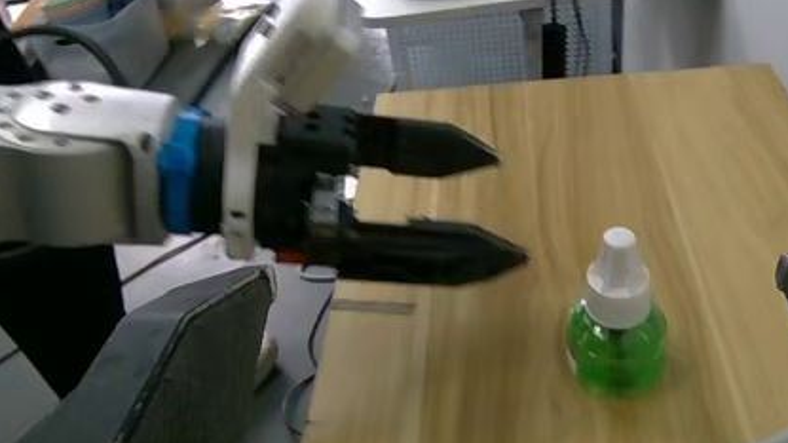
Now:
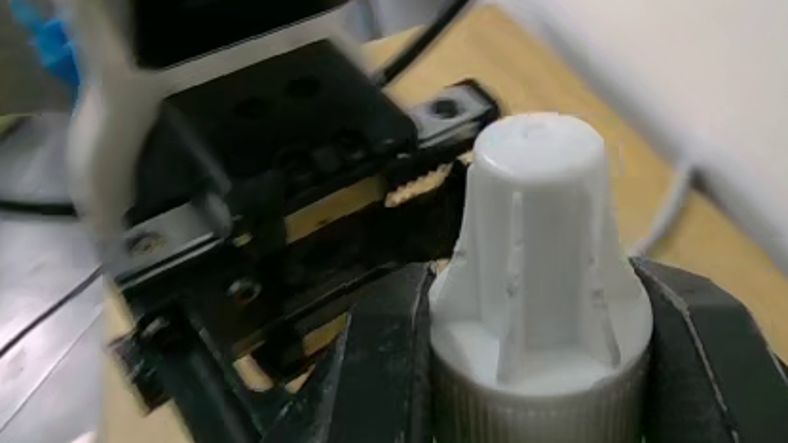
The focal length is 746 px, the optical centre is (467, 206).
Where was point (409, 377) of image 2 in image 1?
on the gripper
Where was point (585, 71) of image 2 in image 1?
out of view
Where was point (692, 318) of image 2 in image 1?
on the gripper
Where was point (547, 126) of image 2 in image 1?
moved
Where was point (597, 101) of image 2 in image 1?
out of view
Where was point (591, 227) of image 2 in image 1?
moved
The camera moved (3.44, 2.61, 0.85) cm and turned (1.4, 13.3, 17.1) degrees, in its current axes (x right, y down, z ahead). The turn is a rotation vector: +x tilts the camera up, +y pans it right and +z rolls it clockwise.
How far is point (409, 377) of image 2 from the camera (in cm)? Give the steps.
Same point in image 1: it moves with the camera, so can't triangulate
Estimated depth ≈ 7.0 cm
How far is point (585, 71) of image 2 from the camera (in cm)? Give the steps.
Same point in image 1: out of view, so can't triangulate
Estimated depth ≈ 51.8 cm
